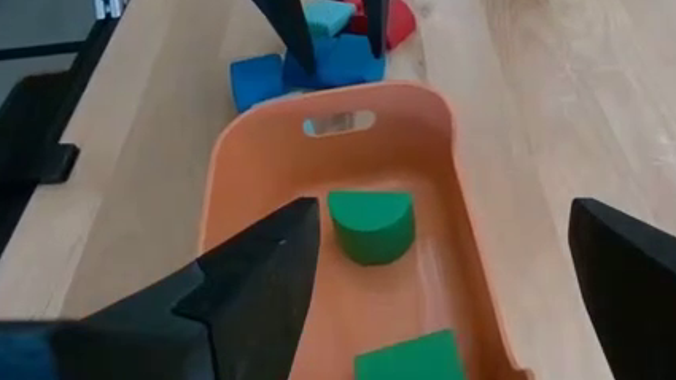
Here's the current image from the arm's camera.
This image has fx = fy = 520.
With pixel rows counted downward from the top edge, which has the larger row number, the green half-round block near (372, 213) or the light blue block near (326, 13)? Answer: the green half-round block
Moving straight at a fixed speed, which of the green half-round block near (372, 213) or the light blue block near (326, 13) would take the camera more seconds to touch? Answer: the light blue block
